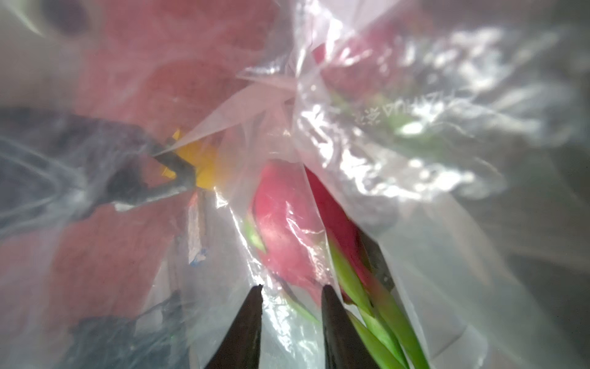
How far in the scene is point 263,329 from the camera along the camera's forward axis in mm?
201

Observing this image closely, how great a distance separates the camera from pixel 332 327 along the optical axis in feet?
0.232
